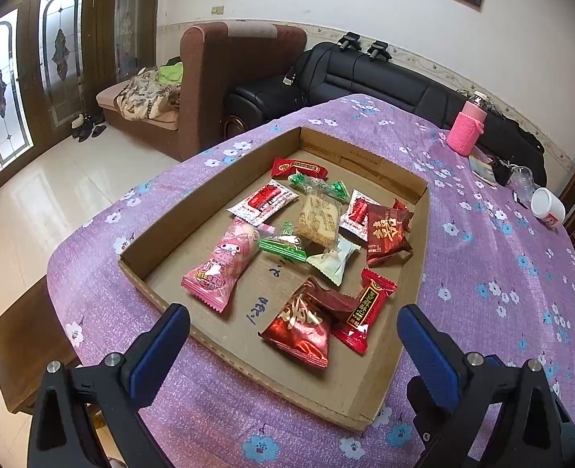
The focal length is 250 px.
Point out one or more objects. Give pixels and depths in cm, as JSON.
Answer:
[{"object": "beige biscuit pack", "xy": [317, 219], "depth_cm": 21.8}, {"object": "shiny red bag", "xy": [299, 331], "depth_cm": 15.4}, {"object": "red bar", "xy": [366, 311], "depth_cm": 17.8}, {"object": "shallow cardboard tray", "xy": [418, 244], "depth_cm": 23.0}, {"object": "pink packet", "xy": [223, 268], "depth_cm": 17.8}, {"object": "dark red bag", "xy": [388, 229], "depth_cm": 22.8}]

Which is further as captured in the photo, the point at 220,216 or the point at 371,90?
the point at 371,90

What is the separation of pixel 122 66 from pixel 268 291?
332.5 centimetres

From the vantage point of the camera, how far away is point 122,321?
150mm

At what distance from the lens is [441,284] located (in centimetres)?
23.2

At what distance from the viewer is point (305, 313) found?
0.158 metres

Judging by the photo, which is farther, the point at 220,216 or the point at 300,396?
the point at 220,216

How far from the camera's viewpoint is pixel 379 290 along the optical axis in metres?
0.192

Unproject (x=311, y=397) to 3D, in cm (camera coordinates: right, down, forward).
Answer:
(1.6, 11.4, 14.5)

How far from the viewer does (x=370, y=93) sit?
130.5 cm

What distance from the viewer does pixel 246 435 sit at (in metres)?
0.116

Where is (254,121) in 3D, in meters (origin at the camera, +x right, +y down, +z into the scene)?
(-0.177, -0.601, 1.218)

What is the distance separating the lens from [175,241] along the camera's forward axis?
0.681 feet

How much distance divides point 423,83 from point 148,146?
2.030 meters

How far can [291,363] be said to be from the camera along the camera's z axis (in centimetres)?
16.0

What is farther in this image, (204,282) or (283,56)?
(283,56)

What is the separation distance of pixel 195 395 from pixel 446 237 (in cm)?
33.3

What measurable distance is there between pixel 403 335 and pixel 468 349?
168 millimetres
